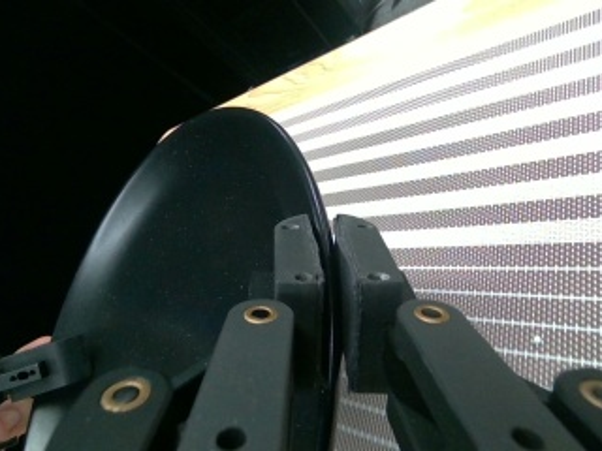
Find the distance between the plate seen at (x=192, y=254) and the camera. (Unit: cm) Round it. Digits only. 18
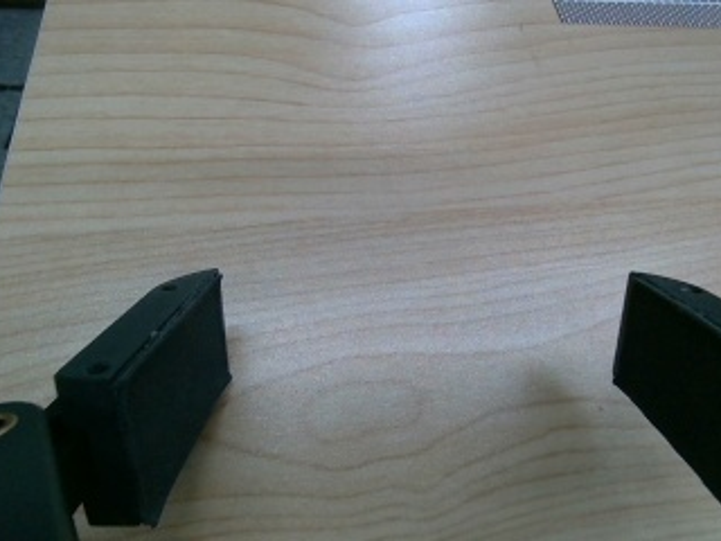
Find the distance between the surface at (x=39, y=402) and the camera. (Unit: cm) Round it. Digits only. 10
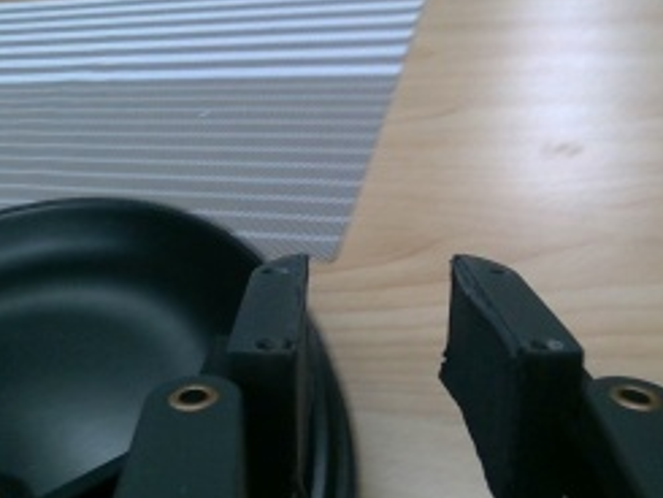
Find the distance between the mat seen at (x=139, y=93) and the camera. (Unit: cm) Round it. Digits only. 38
